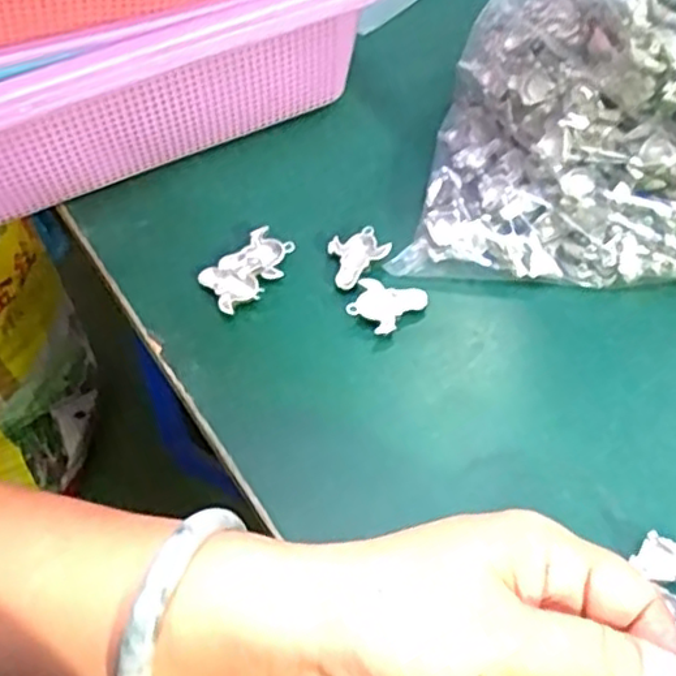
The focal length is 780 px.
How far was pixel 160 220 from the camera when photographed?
41.3 centimetres

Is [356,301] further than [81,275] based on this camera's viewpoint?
No

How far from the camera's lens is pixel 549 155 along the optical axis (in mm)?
349

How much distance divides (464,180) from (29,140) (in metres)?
0.205

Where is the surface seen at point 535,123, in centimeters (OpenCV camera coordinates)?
(9.0, -9.8, 35.4)

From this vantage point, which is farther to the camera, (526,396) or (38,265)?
(38,265)

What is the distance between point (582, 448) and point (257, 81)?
0.241 meters

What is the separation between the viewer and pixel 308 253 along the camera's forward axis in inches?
15.14

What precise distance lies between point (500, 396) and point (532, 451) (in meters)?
0.028

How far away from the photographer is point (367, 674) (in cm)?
20.7

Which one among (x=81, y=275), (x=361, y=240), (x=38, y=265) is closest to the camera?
(x=361, y=240)

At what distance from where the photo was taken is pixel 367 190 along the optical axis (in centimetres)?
40.9

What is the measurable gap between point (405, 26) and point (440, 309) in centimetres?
24.3

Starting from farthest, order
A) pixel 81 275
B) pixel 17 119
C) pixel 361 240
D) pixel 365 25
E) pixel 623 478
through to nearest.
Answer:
pixel 81 275, pixel 365 25, pixel 361 240, pixel 17 119, pixel 623 478

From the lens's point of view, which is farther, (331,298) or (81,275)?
(81,275)

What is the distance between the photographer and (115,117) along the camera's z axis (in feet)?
1.229

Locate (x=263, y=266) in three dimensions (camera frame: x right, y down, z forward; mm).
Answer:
(-35, -34, 375)

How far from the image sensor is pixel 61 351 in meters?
0.971

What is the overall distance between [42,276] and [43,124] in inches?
23.90

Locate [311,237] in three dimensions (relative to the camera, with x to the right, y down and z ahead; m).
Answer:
(-0.013, -0.050, 0.392)

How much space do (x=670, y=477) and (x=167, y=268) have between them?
0.247 metres

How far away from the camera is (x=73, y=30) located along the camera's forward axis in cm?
35.8

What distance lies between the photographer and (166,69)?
35.7cm
